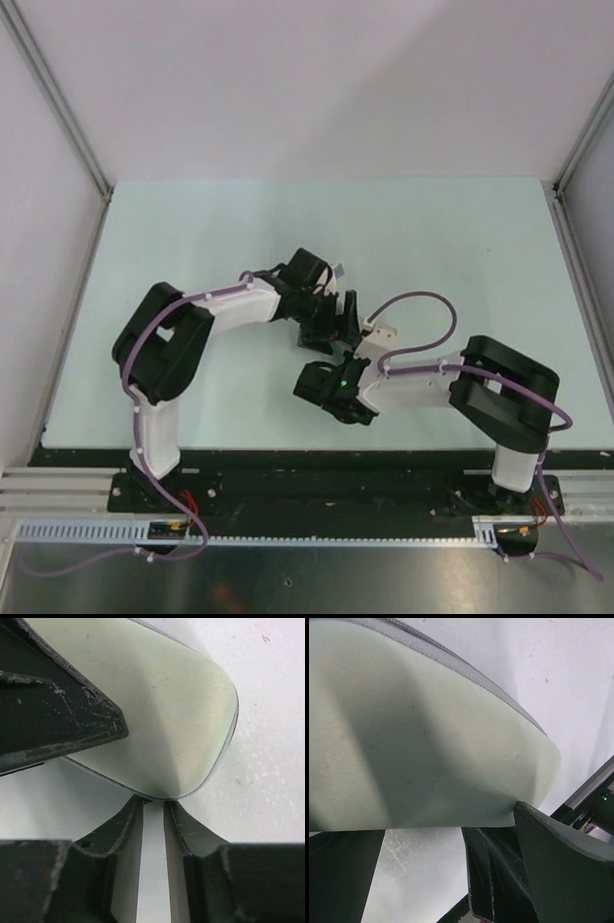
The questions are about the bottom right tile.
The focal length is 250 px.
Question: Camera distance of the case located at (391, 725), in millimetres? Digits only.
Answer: 80

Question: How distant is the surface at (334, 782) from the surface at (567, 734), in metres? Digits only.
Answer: 0.250

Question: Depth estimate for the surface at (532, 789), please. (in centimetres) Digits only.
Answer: 15.2

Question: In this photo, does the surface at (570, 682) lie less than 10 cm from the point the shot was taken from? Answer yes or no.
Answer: No.

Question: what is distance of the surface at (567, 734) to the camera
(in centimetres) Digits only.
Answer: 26.9

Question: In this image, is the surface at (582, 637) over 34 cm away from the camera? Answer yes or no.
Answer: No.

